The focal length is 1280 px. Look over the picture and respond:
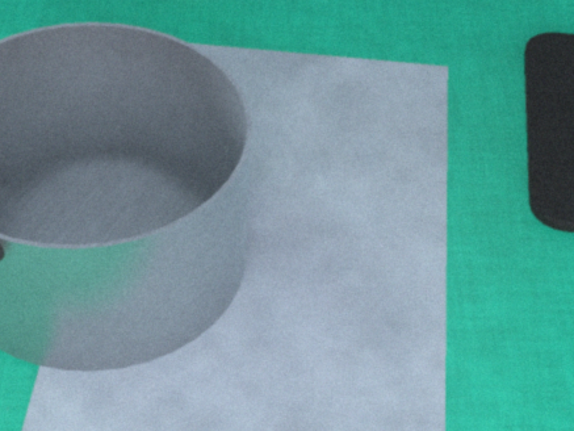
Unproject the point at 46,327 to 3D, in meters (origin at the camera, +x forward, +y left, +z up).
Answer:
(0.765, 0.142, -0.066)

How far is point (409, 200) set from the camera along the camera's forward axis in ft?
2.970

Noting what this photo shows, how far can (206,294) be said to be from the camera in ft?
2.603

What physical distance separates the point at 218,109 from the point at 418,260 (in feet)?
0.552

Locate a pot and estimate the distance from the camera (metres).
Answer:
(78, 176), 0.906 metres

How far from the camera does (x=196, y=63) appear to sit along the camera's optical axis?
838mm

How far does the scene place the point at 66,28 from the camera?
0.845m

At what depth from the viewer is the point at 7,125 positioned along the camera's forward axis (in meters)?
0.873

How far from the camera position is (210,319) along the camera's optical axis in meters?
0.816

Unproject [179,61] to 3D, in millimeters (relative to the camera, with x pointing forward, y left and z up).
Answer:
(847, 70, 101)

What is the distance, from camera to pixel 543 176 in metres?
0.915

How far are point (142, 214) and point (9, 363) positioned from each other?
0.467 feet

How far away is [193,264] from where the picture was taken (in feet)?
2.494
